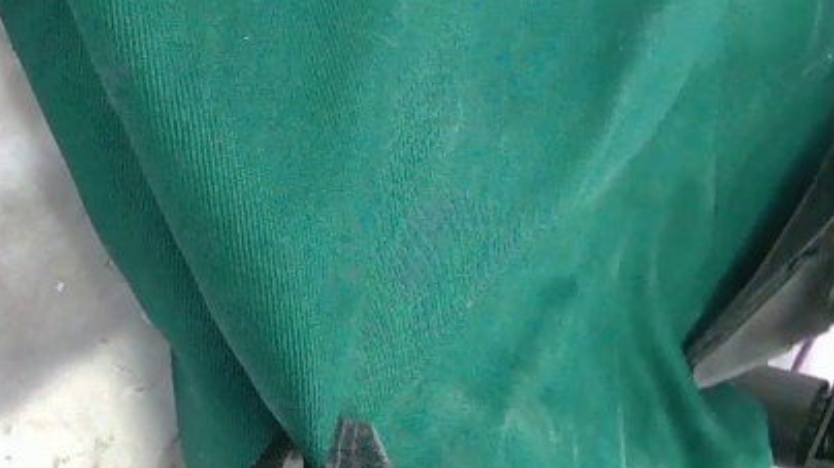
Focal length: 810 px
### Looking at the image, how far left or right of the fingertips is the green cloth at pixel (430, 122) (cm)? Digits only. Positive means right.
+2.2

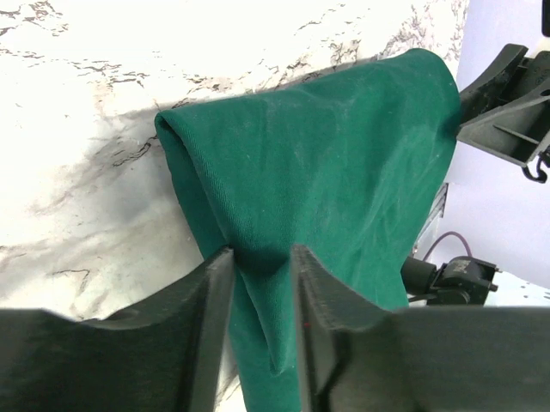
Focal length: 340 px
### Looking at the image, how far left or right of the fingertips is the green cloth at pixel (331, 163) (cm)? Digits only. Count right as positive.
+3.8

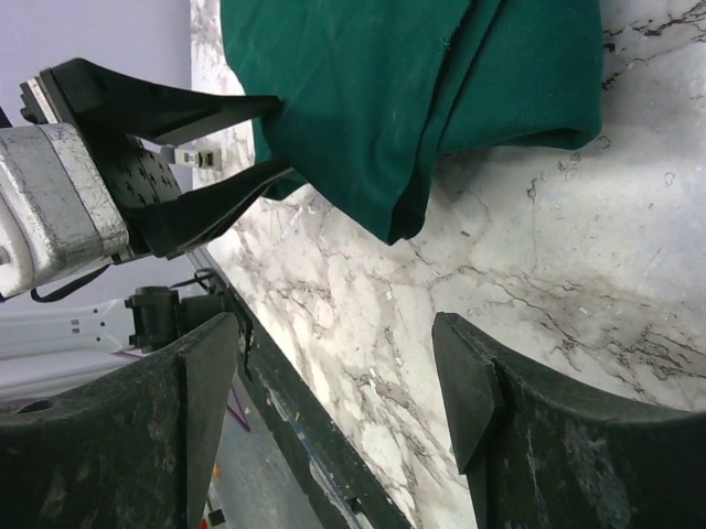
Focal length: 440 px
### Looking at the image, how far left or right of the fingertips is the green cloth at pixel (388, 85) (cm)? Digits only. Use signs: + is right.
+2.2

